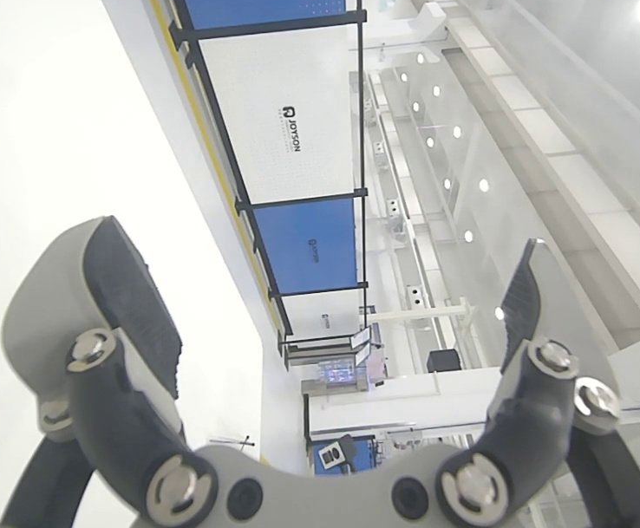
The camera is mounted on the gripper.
> The surface at (609, 140) and the surface at (422, 76): which of them is farther from the lens?
1. the surface at (422, 76)
2. the surface at (609, 140)
1. the surface at (422, 76)
> What's the camera depth reading for the surface at (580, 105)?
1. 1.7 meters
2. 3.4 meters
3. 2.4 meters
2. 3.4 meters
> Which is closer: the surface at (489, 55), the surface at (568, 191)?
1. the surface at (568, 191)
2. the surface at (489, 55)
1. the surface at (568, 191)
> Give me the range from the camera to the surface at (436, 203).
1. 2.5 meters
2. 5.5 meters
2. 5.5 meters
